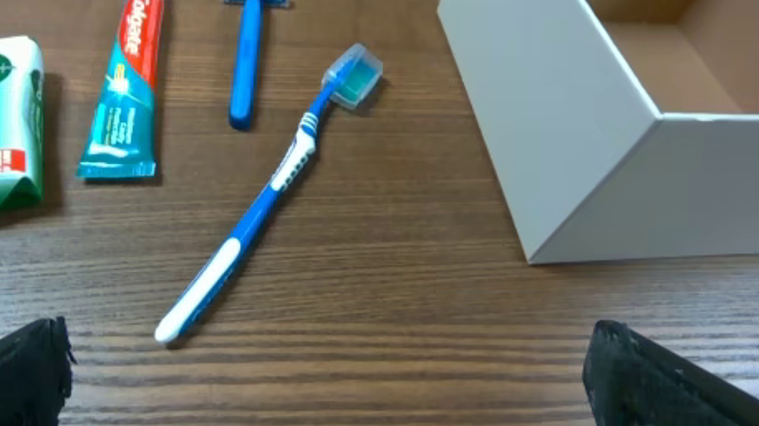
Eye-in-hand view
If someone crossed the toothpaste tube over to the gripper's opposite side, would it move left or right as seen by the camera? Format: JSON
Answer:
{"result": "right"}
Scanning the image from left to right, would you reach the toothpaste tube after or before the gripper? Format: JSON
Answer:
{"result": "before"}
